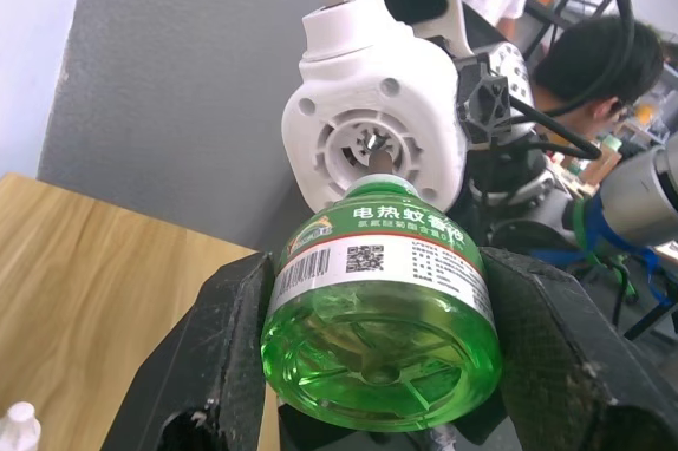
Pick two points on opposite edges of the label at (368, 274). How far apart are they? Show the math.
True span ≈ 3.6 cm
Opposite edges: (282, 271), (482, 279)
Span in pixels = √((482 − 282)² + (279 − 271)²) = 200 px
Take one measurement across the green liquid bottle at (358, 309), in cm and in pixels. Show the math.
True span ≈ 3.9 cm
Opposite edges: (264, 327), (485, 285)
Span in pixels = √((485 − 264)² + (327 − 285)²) = 225 px
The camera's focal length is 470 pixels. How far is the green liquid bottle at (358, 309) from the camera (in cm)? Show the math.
Depth = focal length × true span ÷ span in pixels = 470 × 3.9 ÷ 225 = 8.1 cm
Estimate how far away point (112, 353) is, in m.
0.366
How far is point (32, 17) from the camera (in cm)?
45.3
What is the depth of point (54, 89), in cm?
61.5
